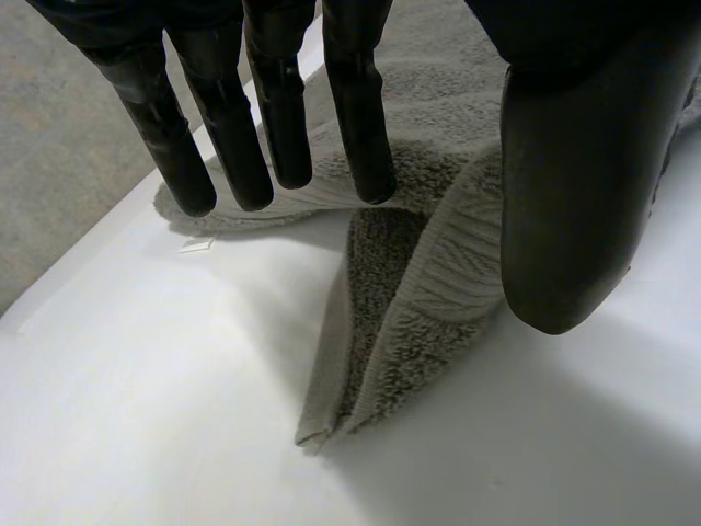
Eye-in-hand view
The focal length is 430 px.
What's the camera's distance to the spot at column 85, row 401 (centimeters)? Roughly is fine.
27 cm

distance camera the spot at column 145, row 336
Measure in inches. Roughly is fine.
11 in

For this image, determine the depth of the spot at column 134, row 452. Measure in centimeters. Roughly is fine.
21 cm

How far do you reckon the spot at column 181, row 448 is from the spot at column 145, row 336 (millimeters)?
115 mm

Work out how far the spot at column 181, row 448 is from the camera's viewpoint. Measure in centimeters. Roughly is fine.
19 cm

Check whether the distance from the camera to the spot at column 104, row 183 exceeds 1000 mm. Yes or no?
no

